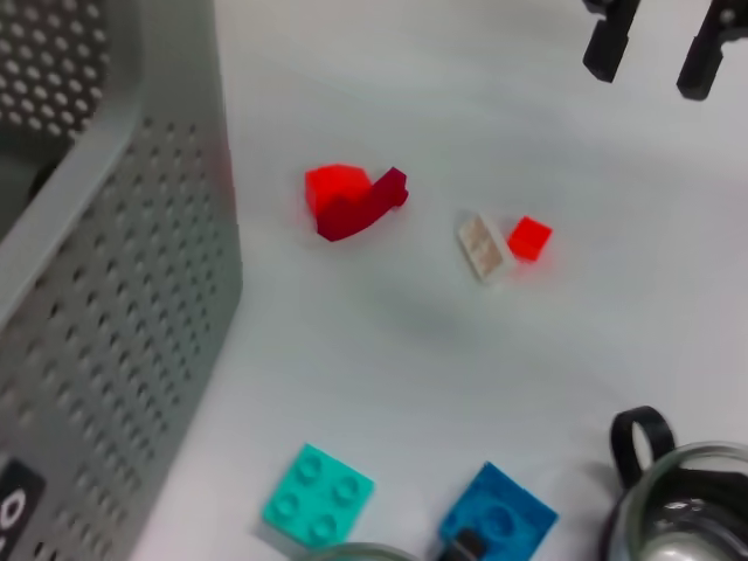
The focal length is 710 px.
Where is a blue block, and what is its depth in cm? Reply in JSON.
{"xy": [507, 517], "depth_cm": 26.0}
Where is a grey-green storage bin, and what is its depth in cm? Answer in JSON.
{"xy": [120, 265], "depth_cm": 18.9}
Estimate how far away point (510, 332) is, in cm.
31.8
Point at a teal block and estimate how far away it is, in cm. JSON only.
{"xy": [320, 497], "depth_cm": 26.4}
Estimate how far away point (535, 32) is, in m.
0.440
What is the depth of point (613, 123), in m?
0.396
